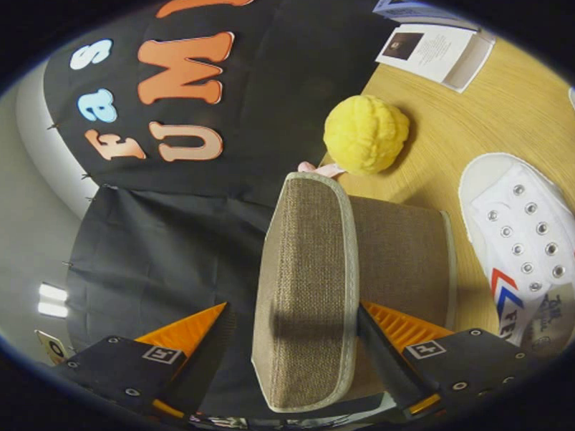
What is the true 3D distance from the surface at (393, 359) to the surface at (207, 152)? ~101.4 centimetres
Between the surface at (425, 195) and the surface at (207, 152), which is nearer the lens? the surface at (425, 195)
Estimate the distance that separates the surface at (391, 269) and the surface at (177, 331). ~14.6 centimetres
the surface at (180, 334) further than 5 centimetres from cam yes
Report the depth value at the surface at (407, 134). ~26.4 centimetres
